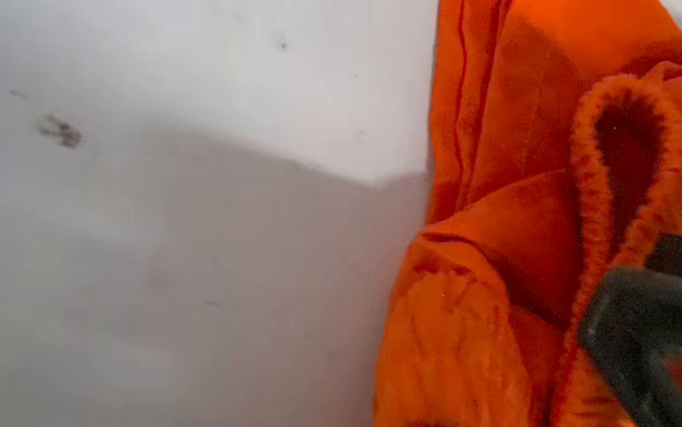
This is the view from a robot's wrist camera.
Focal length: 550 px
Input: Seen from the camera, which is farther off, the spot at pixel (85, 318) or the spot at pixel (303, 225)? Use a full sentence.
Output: Of the spot at pixel (85, 318) and the spot at pixel (303, 225), the more distant from the viewpoint is the spot at pixel (303, 225).
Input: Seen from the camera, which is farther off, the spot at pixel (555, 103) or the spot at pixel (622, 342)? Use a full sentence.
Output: Of the spot at pixel (555, 103) and the spot at pixel (622, 342), the more distant from the viewpoint is the spot at pixel (555, 103).
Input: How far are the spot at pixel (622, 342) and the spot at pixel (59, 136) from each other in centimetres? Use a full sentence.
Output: The distance separating the spot at pixel (622, 342) and the spot at pixel (59, 136) is roughly 10.9 centimeters.
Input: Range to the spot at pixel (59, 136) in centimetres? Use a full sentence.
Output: The spot at pixel (59, 136) lies at roughly 11.1 centimeters from the camera.
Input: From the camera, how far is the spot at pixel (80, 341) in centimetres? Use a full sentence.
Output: Relative to the camera, the spot at pixel (80, 341) sits at a depth of 10.8 centimeters.
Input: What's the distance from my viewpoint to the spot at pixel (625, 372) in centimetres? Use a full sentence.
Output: From where the picture was taken, the spot at pixel (625, 372) is about 9.4 centimeters away.
